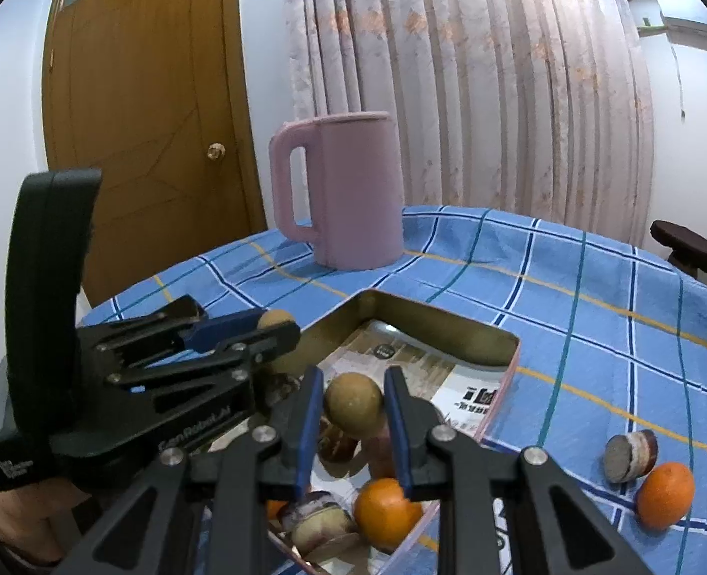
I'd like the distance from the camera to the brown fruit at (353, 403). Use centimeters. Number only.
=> 11.2
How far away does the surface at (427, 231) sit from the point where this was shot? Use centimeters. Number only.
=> 47.3
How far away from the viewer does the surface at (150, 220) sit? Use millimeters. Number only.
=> 873
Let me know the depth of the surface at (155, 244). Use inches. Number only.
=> 35.8
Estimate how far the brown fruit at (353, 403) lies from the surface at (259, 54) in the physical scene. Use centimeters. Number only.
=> 111.3
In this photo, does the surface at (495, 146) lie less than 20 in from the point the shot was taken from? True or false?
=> False
